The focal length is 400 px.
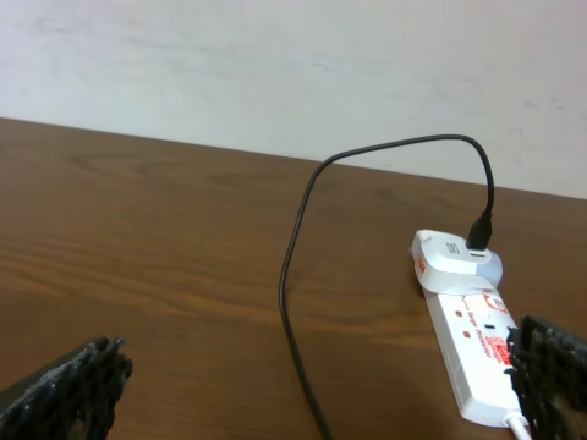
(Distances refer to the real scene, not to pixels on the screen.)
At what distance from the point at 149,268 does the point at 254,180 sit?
210 millimetres

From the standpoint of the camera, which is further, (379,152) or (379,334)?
(379,152)

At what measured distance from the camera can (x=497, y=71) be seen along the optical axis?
1.699 feet

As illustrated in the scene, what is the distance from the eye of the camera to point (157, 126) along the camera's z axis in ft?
1.976

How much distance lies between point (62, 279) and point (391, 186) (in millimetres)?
415

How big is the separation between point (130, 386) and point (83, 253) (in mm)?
160

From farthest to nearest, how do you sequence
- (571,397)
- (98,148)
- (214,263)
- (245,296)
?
(98,148), (214,263), (245,296), (571,397)

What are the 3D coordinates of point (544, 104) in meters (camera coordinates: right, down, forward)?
(0.348, -0.160, 0.535)

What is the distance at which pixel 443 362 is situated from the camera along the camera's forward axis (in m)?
0.302

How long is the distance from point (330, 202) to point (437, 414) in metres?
0.289

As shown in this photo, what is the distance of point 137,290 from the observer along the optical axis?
337 mm

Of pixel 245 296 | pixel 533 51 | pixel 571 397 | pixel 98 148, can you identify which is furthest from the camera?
pixel 98 148

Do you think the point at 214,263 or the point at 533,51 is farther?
the point at 533,51

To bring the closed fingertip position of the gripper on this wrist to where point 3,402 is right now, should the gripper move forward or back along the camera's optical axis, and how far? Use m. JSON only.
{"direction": "back", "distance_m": 0.027}

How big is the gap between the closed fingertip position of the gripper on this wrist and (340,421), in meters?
0.189

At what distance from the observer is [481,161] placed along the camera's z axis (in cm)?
60.1

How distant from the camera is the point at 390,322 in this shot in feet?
1.097

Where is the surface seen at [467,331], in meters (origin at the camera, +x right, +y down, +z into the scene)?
(0.133, 0.085, 0.299)

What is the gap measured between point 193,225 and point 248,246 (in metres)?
0.068

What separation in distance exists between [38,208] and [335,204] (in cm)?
33.2

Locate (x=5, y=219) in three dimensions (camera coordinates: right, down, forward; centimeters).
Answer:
(-29.1, -0.1, 40.5)

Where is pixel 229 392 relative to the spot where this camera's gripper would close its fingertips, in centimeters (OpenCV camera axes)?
(-4.5, 8.1, 17.0)

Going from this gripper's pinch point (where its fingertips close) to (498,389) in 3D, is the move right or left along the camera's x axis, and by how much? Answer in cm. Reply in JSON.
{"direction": "right", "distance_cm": 13.4}

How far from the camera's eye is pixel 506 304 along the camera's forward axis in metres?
0.369

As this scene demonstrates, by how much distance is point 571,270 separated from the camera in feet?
1.404

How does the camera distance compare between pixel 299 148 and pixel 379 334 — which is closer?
pixel 379 334

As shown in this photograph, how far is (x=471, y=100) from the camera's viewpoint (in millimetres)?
539
